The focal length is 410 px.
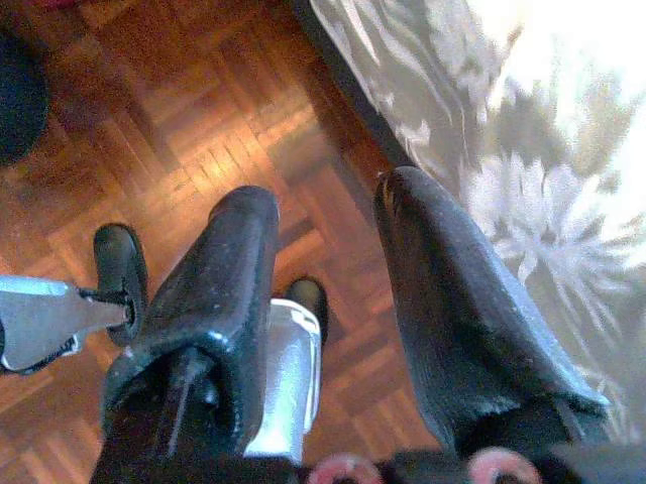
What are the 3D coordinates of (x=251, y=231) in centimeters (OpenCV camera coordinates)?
(-1.2, -0.1, 7.1)

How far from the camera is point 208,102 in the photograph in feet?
2.119

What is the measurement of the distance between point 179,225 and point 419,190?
62.8 cm

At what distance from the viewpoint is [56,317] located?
409 mm

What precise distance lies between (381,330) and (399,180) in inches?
24.56

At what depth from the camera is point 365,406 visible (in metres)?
0.689

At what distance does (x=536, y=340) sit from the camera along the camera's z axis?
6.2 cm

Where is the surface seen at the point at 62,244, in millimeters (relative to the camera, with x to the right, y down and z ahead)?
(-417, 10, 650)

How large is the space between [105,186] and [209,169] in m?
0.168

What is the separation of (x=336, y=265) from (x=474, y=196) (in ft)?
1.044

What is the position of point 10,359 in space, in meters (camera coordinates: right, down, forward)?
(-0.273, 0.106, 0.355)

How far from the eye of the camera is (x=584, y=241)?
0.315 m

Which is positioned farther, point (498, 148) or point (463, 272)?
point (498, 148)

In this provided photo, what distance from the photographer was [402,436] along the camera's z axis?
693mm

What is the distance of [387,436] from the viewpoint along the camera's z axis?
692 millimetres

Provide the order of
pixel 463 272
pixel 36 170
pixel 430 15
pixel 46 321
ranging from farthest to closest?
pixel 36 170, pixel 46 321, pixel 430 15, pixel 463 272

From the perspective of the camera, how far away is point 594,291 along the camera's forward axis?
34.2 centimetres

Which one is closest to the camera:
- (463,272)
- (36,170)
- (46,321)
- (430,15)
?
(463,272)

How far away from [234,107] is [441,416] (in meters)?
0.649

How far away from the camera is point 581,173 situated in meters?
0.282

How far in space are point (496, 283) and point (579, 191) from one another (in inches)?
11.24

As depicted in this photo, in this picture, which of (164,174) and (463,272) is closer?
(463,272)

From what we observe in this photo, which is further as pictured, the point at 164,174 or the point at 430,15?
the point at 164,174
